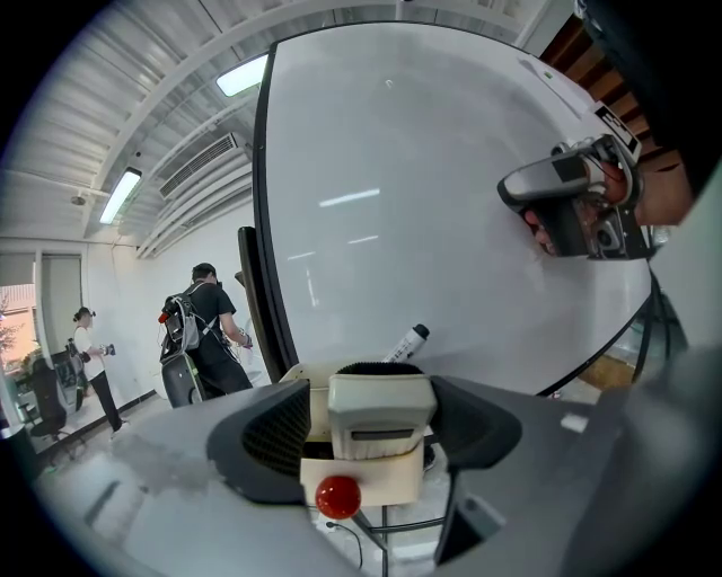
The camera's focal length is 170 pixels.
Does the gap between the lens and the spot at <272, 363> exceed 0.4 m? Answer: No
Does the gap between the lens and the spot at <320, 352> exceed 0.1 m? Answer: Yes
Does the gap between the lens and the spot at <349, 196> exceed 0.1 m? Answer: Yes
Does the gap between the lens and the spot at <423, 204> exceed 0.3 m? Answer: No
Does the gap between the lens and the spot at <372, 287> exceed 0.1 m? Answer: Yes
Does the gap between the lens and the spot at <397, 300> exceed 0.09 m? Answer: Yes
